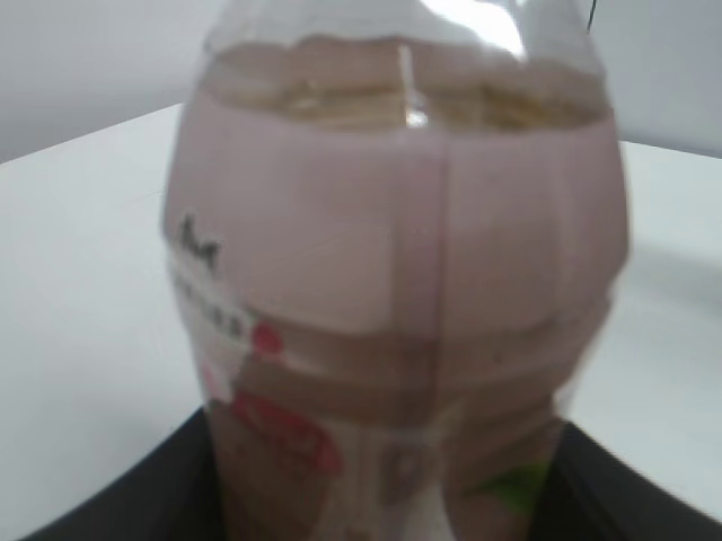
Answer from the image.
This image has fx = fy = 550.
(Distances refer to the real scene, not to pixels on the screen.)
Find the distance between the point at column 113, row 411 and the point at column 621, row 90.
They're about 43.8 cm apart.

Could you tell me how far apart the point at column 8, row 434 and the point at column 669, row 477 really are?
Around 25.7 cm.

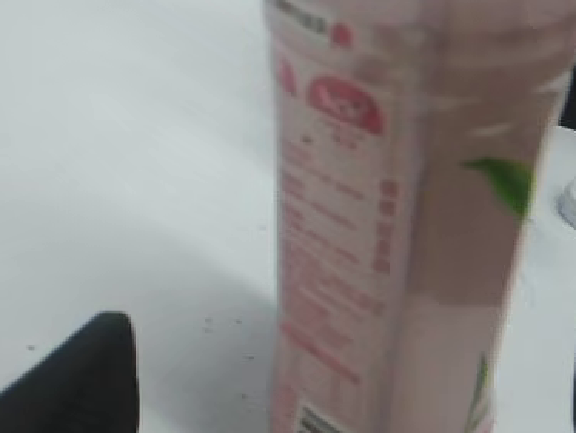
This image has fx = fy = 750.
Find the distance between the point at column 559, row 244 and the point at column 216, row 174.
They're about 15.1 cm apart.

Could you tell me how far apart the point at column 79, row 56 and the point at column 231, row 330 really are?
Around 20.0 cm.

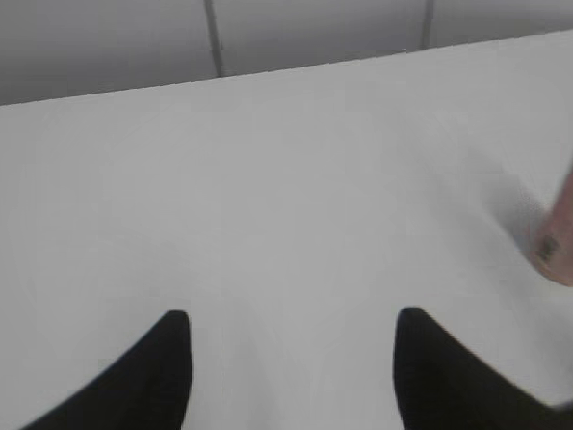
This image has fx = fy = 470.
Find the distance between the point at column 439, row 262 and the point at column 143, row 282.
They're about 25.0 cm apart.

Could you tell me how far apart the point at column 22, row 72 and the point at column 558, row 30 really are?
Around 83.5 cm.

